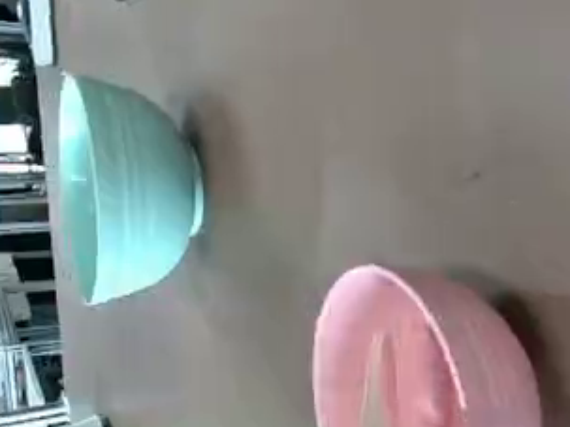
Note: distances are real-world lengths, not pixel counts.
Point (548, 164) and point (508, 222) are 3.2 cm apart.
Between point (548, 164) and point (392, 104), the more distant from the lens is point (392, 104).
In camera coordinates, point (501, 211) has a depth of 28.9 cm.
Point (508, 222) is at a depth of 28.5 cm.
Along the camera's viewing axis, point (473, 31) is 30.2 cm out.
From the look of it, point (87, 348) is 143.4 cm from the camera.
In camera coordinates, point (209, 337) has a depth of 68.9 cm.
